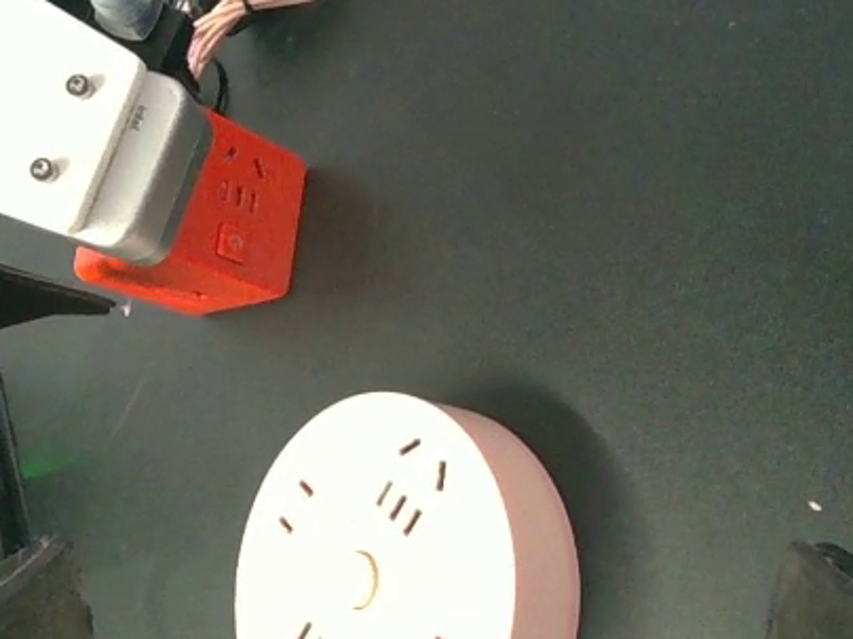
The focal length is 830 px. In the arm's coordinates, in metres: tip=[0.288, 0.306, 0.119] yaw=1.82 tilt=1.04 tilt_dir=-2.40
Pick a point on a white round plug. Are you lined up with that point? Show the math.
White round plug: pixel (406, 574)
Spot straight below the gripper: (762, 621)
Offset right in the image ≈ -0.075 m
Offset up in the image ≈ 0.012 m
Image right, in the arm's axes = (cos(yaw), sin(yaw)) = (cos(1.82), sin(1.82)) = (-0.247, 0.969)
Image up, in the arm's axes = (-sin(yaw), cos(yaw)) = (-0.969, -0.247)
Move = offset right × image right + offset up × image up = -0.075 × (-0.247, 0.969) + 0.012 × (-0.969, -0.247) = (0.007, -0.076) m
Goal = tip + move = (0.288, 0.306) + (0.007, -0.076) = (0.295, 0.230) m
Length of the move = √(0.007² + (-0.076)²) = 0.076 m
Lined up (within 0.02 m)? 0.076 ≥ 0.02, so no
